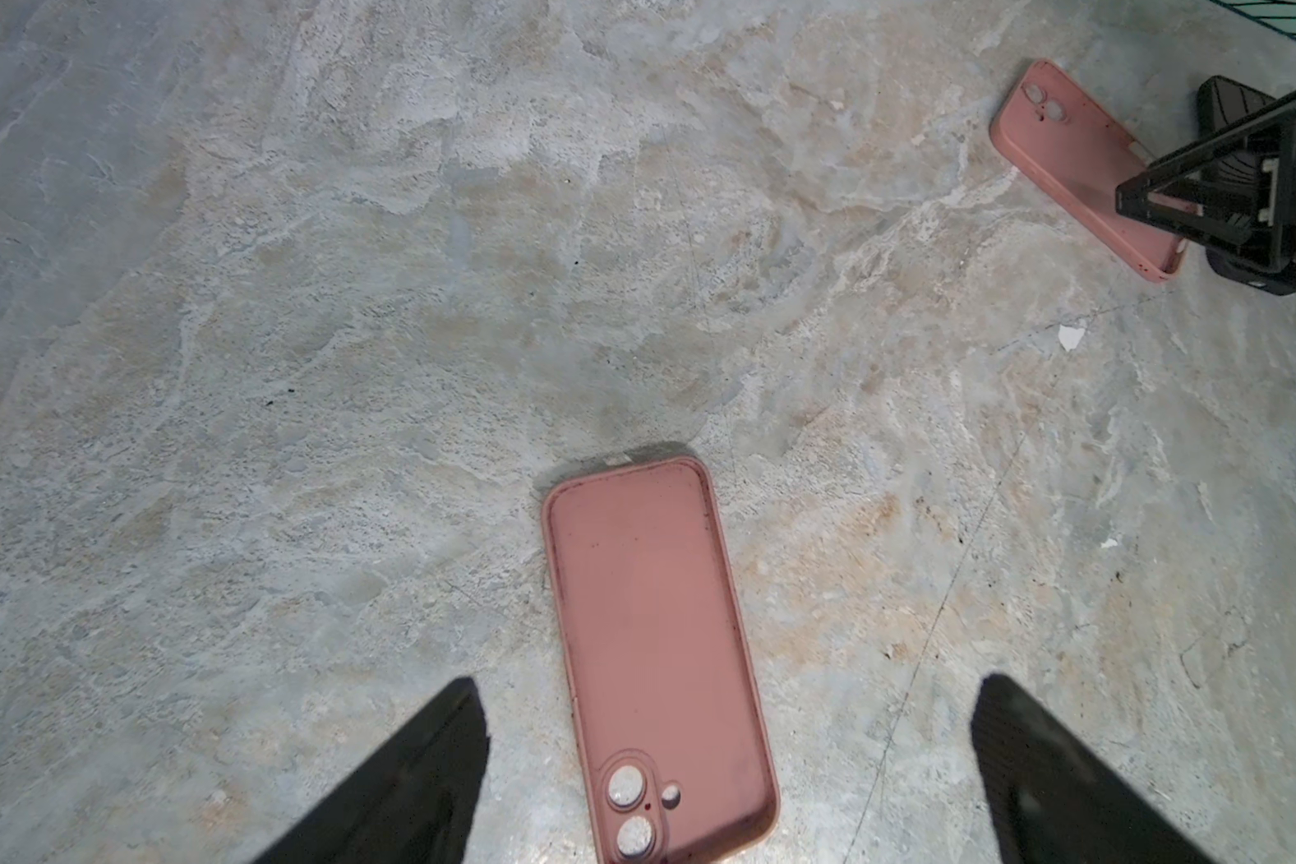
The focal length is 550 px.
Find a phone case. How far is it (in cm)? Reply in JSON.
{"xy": [669, 722], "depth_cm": 23.0}
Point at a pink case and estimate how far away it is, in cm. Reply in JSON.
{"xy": [1075, 153], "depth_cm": 36.4}
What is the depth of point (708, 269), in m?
0.282
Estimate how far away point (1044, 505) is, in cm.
30.2
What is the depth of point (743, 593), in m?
0.252
